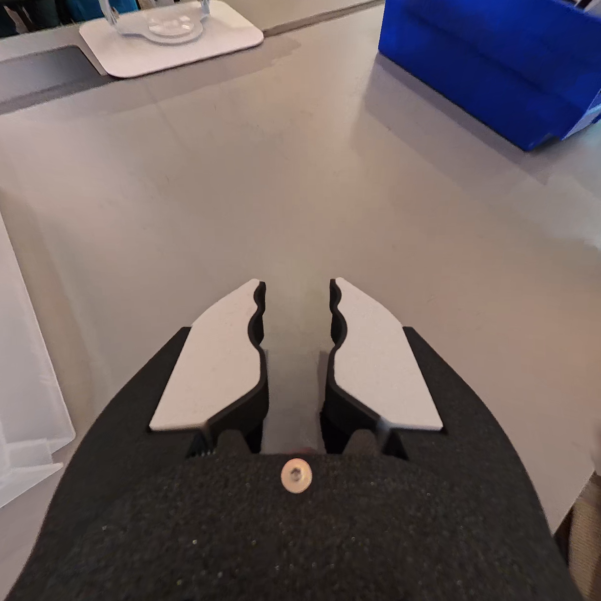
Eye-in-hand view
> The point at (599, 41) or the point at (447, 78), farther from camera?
Between the point at (599, 41) and the point at (447, 78), the object deeper in the scene is the point at (447, 78).
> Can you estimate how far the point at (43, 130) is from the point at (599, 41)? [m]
The distance from the point at (599, 41) to the point at (43, 130) is 0.53 m.
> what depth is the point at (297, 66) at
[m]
From where the picture was taken, the point at (297, 66) is about 0.35 m away.
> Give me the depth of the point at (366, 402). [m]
Relative to the camera, the point at (366, 402) sits at a depth of 0.07 m.
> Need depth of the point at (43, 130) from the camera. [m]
The estimated depth of the point at (43, 130) from the camera is 0.27 m.
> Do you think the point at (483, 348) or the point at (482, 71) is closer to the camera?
When the point at (483, 348) and the point at (482, 71) are compared by distance to the camera, the closer is the point at (483, 348).
